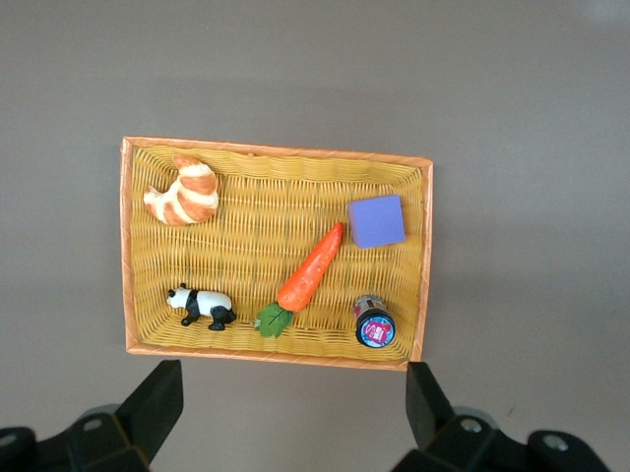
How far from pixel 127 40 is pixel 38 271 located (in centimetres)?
35.4

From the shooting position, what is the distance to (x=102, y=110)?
529 mm

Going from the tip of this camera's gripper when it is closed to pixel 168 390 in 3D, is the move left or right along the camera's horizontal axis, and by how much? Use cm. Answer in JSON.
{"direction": "left", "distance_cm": 4.4}

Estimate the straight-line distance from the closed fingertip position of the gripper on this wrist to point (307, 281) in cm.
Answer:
35.9

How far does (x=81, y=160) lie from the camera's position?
537mm

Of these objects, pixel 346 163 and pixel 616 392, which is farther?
pixel 616 392

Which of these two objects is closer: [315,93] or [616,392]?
[315,93]

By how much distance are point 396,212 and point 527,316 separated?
276 millimetres

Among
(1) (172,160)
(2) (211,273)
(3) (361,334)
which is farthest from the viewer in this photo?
(2) (211,273)

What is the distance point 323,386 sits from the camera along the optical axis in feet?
1.900

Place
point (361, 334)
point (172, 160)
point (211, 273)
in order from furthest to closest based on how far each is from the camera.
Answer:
point (211, 273), point (172, 160), point (361, 334)

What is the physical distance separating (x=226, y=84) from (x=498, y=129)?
388 millimetres

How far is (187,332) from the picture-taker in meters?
0.538

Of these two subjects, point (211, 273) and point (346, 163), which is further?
point (211, 273)

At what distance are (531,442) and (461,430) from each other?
0.017m

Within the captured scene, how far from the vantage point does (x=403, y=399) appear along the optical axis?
0.583m

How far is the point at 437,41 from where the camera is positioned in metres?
0.526

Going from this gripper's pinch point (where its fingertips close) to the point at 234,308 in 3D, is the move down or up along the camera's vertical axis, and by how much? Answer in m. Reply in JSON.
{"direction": "down", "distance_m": 0.038}

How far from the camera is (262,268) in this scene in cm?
55.5

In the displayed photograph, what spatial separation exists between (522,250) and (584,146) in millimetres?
172

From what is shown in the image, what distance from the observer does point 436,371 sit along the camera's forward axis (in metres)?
0.579

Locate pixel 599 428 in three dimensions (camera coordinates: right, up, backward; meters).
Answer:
(0.440, -0.294, -0.592)

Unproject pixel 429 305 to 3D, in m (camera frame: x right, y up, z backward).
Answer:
(0.166, -0.097, -0.568)

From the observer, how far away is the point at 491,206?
1.810ft

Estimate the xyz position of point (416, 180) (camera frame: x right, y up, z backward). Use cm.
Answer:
(12.9, 7.8, -49.6)

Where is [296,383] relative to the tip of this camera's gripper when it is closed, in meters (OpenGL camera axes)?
(-0.022, -0.155, -0.413)

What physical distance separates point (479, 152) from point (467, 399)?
374 millimetres
